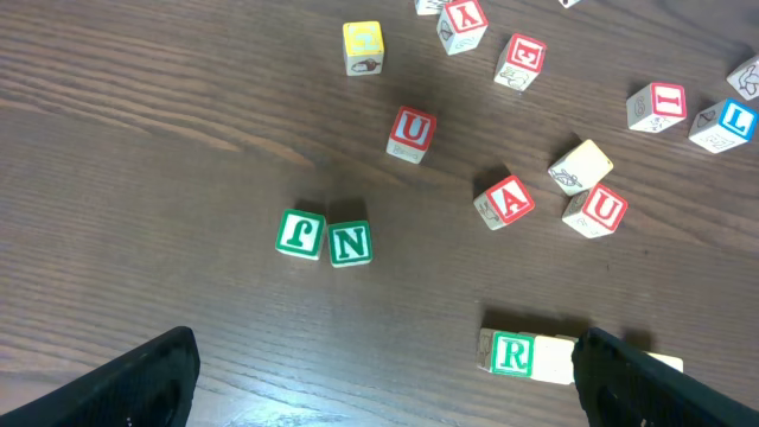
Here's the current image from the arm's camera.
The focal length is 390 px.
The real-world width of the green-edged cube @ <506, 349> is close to 39 millimetres.
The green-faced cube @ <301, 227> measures 30 millimetres across.
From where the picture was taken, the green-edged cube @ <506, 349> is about 269 millimetres away.
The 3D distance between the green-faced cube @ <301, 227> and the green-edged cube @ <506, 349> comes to 168 millimetres.
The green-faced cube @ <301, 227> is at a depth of 273 millimetres.
